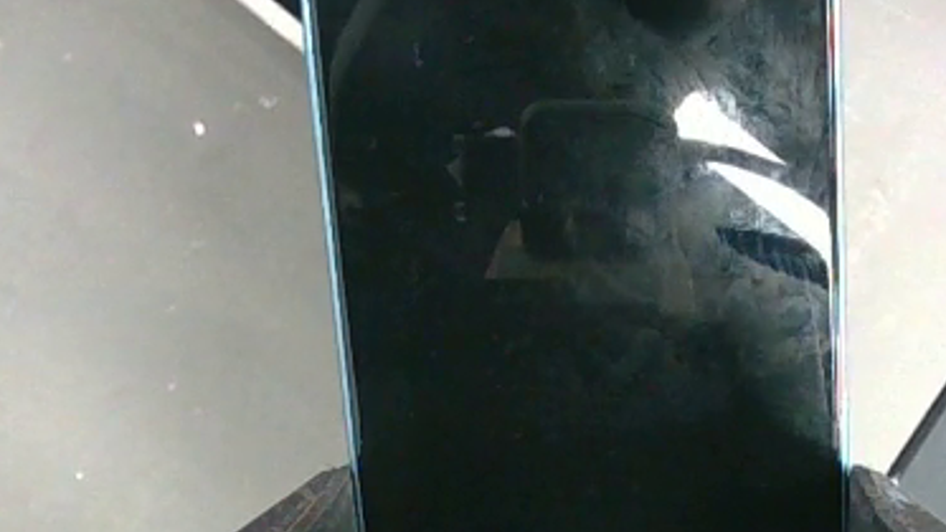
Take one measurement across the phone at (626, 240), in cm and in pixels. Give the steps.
Physical size ≈ 6.8 cm
Edge pixels: (335, 258), (836, 228)
Size in the image = √((836 − 335)² + (258 − 228)²) = 502 px
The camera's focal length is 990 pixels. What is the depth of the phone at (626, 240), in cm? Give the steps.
Distance from the camera = focal length × physical size ÷ size in the image = 990 × 6.8 ÷ 502 = 13.4 cm
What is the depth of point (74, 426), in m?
0.220
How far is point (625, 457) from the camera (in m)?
0.138
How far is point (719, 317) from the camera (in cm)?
13.6
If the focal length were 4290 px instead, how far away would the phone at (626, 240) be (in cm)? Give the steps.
Distance from the camera = focal length × physical size ÷ size in the image = 4290 × 6.8 ÷ 502 = 58.1 cm
